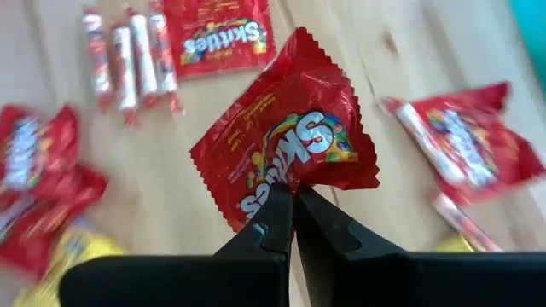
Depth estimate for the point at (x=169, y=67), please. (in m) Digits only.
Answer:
0.201
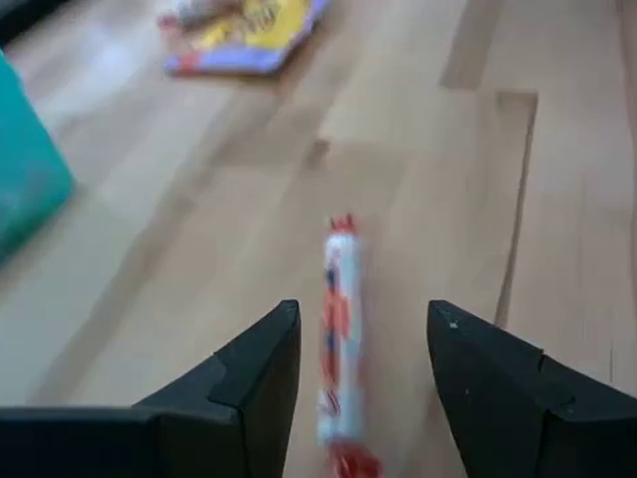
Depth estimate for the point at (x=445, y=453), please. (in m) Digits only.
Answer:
0.103
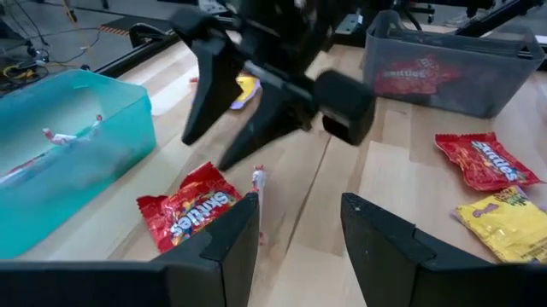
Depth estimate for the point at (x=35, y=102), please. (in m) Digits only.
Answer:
0.297
